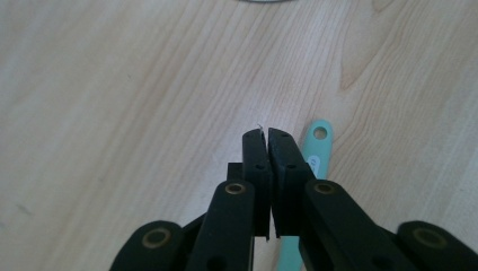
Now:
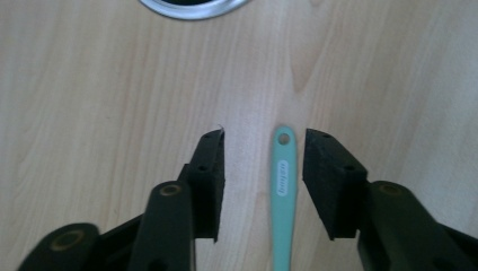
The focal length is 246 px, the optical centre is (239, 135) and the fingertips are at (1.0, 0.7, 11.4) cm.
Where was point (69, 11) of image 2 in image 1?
out of view
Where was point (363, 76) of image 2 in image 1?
[418, 86]
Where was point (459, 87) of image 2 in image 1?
out of view
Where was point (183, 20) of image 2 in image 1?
[238, 0]
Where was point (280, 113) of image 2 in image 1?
[319, 107]
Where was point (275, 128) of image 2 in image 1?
[311, 122]
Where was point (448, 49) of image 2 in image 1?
out of view
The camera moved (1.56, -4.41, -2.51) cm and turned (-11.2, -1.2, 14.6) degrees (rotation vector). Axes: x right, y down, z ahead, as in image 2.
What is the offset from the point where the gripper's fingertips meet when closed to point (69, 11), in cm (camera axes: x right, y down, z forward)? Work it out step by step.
In image 1: out of view, so can't triangulate
Depth by eye ≈ 20.6 cm
Right of the camera ≈ -14.4 cm
Down from the camera ≈ -10.5 cm
From the fingertips = (right, down, depth) - fingertips = (-14.4, -10.5, 20.6) - (1.0, 0.7, 11.4) = (-15.4, -11.2, 9.2) cm
Between the fingers? no
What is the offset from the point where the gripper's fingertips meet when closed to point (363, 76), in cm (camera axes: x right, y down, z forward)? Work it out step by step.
In image 1: (418, 86)
Lens distortion: small
Without the rotation = (418, 86) rotated by (11.2, 1.2, -14.6) degrees = (415, -18)
Shift in y = -18 - 76 = -94 px
Pixels from centre = -18 - 135 = -153 px
Depth = (focal length · move down - pixels from centre · move ahead) / shift = (246 · (-4.41) - (-153) · (-2.51)) / (-94) = (-1084.86 - 384.03) / (-94) = -1468.89 / (-94) = 15.6 cm
Right of the camera = (x - centre x) · depth / focal length = (363 - 239) · 15.6 / 246 = 7.9 cm
Down from the camera = (y - centre y) · depth / focal length = (76 - 135) · 15.6 / 246 = -3.7 cm
From the fingertips = (right, down, depth) - fingertips = (7.9, -3.7, 15.6) - (1.0, 0.7, 11.4) = (6.9, -4.4, 4.2) cm
Between the fingers? no
